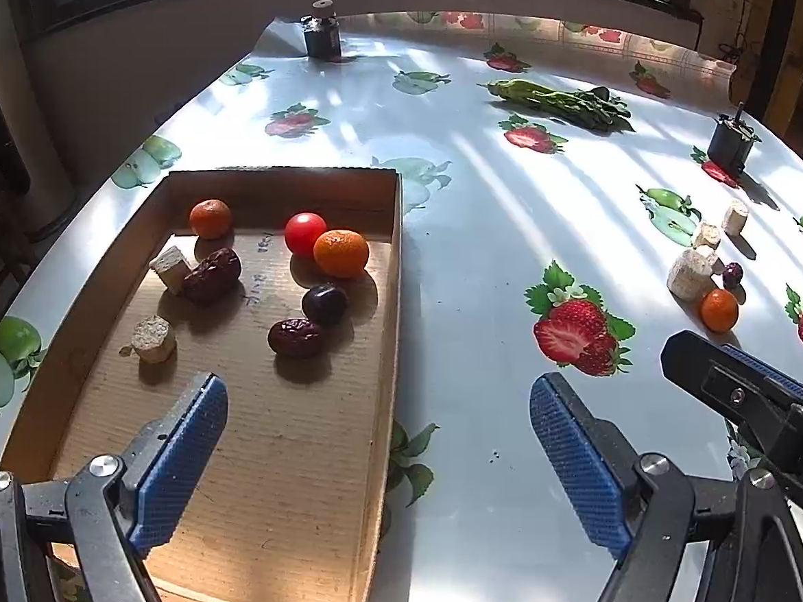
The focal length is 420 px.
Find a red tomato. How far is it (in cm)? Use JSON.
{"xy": [303, 228], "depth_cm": 27.8}
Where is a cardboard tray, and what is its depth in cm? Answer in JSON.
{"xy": [272, 550], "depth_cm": 15.7}
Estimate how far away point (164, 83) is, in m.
1.36
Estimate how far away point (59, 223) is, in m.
1.52
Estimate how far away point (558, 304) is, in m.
0.26
